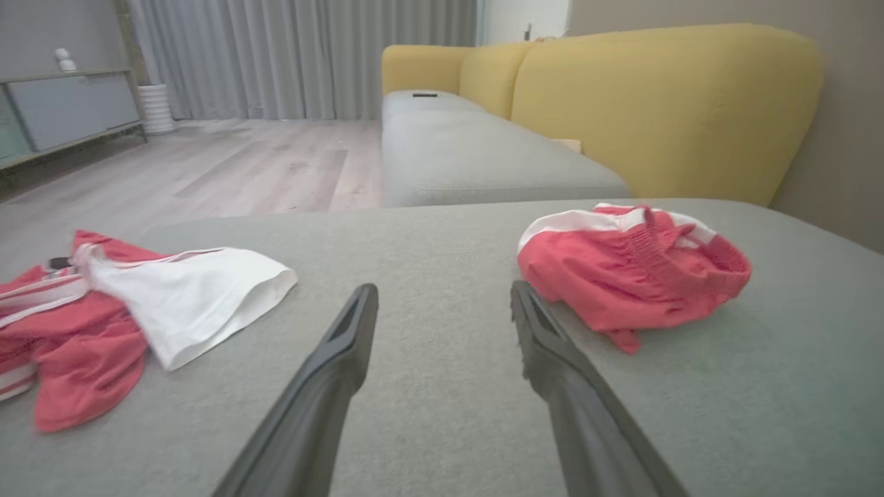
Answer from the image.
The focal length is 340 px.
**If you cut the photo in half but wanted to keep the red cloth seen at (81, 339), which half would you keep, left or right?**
left

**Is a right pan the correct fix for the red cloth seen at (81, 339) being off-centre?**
no

